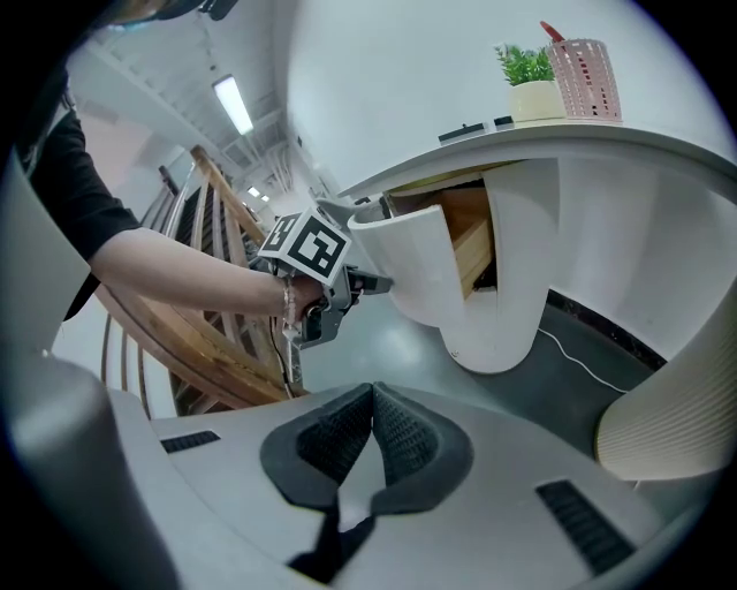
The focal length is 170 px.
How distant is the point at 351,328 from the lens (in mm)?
1266

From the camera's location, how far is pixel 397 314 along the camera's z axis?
3.693 feet

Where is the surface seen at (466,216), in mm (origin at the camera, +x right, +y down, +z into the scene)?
(178, -151, 288)

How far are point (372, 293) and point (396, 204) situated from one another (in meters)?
0.277

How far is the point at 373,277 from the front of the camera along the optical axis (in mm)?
254

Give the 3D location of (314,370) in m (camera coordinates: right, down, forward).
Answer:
(-0.405, 0.523, 1.144)

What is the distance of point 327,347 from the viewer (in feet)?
4.107

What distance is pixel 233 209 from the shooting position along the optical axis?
1.754 m

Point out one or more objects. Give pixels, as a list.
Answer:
- dressing table (599, 151)

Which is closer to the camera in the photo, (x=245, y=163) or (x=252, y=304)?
(x=252, y=304)

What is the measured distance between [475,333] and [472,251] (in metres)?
0.314

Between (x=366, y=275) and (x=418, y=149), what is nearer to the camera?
(x=366, y=275)

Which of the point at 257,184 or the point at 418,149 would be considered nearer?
the point at 418,149

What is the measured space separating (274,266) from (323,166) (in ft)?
9.009

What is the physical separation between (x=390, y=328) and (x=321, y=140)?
7.169 ft

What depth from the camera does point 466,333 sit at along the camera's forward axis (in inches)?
19.33

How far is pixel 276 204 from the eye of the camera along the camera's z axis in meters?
3.652

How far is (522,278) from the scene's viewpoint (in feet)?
0.920
